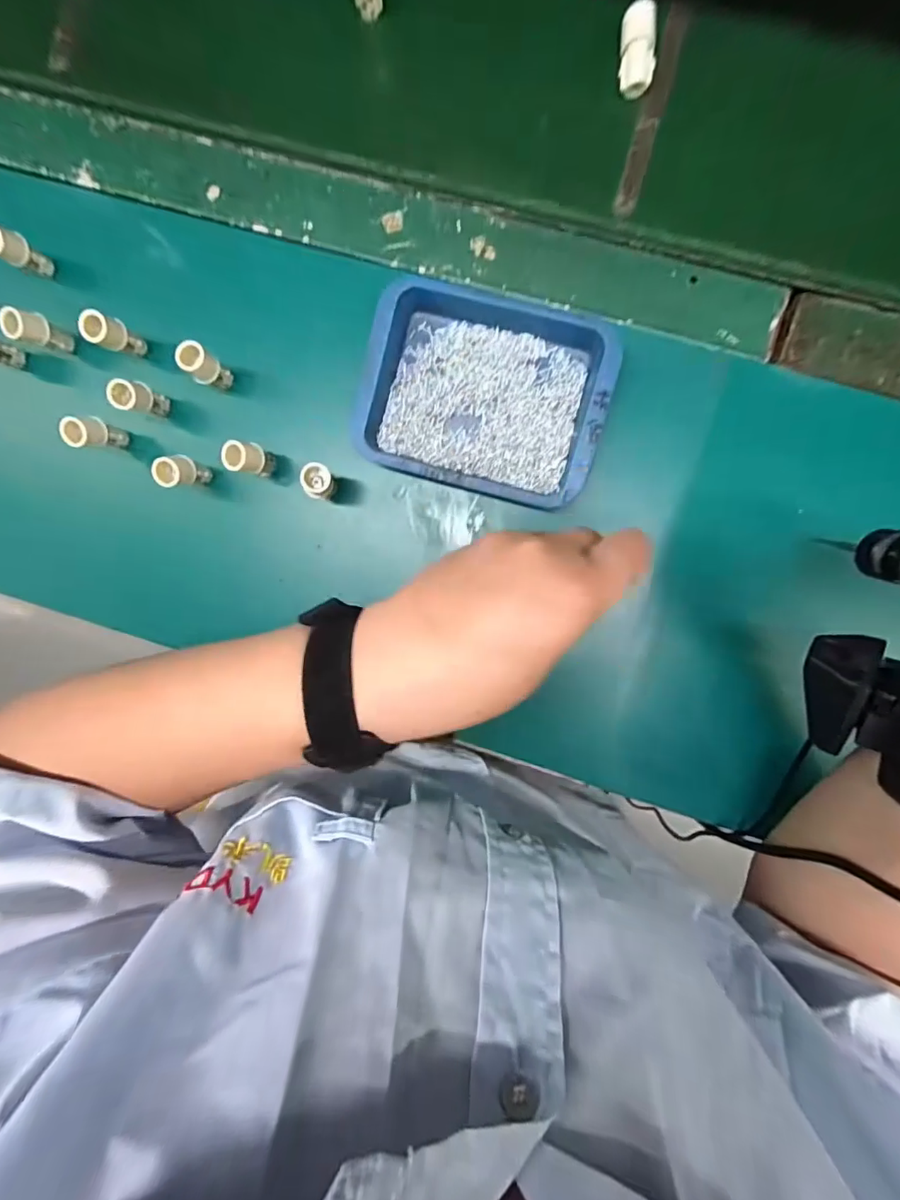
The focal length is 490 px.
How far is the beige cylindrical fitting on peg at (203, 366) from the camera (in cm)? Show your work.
Opposite edges: (177, 345), (229, 391)
Real size ≈ 4.7 cm
Size in the image = √((229 - 177)² + (391 - 345)²) = 69 px
Distance = focal length · real size / size in the image = 490 · 4.7 / 69 = 33.4 cm
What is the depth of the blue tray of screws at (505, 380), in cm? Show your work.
Opposite edges: (366, 359), (605, 421)
Real size ≈ 16.3 cm
Size in the image = √((605 - 366)² + (421 - 359)²) = 247 px
Distance = focal length · real size / size in the image = 490 · 16.3 / 247 = 32.3 cm
